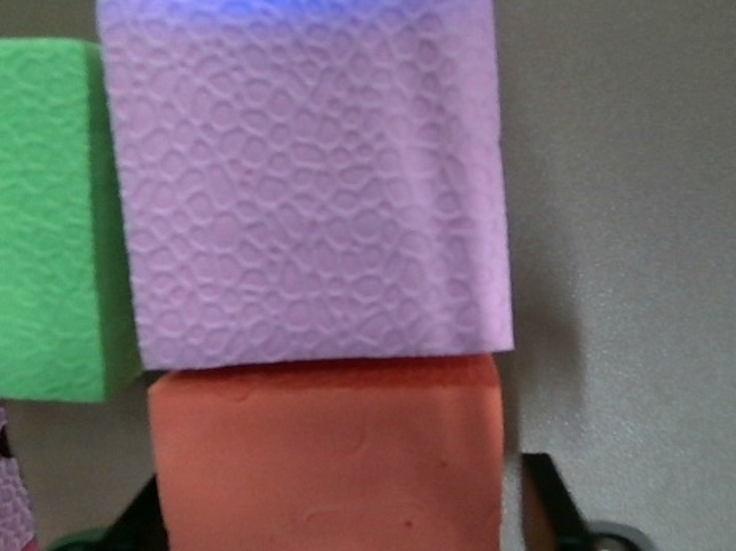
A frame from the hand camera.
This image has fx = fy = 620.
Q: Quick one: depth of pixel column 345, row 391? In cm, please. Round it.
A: 11
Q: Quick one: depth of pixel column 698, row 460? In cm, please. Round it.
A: 16
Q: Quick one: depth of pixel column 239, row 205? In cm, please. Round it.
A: 10
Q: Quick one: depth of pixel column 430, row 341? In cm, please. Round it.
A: 10
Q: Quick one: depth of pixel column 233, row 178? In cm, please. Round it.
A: 10
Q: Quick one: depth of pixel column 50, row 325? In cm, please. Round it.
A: 11
